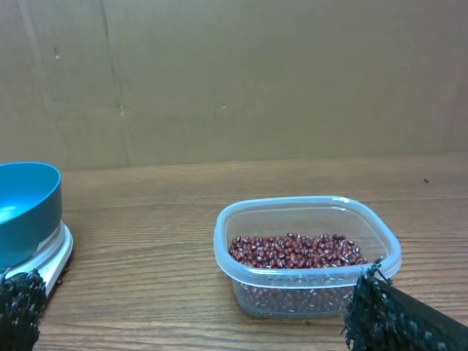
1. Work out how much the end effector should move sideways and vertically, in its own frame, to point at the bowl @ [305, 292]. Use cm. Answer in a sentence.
To center the bowl @ [305, 292] on the tool axis, the gripper moves 8.6 centimetres right and 12.5 centimetres down.
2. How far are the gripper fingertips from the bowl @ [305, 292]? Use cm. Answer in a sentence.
The gap from the gripper tips to the bowl @ [305, 292] is around 19.6 centimetres.
